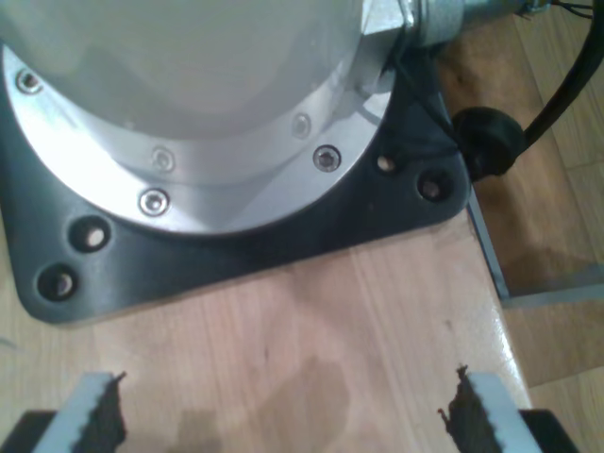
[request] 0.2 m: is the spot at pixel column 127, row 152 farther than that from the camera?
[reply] no
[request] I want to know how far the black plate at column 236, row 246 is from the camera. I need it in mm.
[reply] about 171 mm
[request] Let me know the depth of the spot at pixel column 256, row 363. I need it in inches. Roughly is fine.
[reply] about 7 in
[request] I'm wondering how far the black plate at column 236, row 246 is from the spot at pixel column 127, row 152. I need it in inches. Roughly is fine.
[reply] about 2 in
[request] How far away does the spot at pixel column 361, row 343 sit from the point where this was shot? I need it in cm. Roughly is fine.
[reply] about 19 cm
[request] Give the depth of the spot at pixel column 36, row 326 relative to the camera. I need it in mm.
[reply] about 182 mm
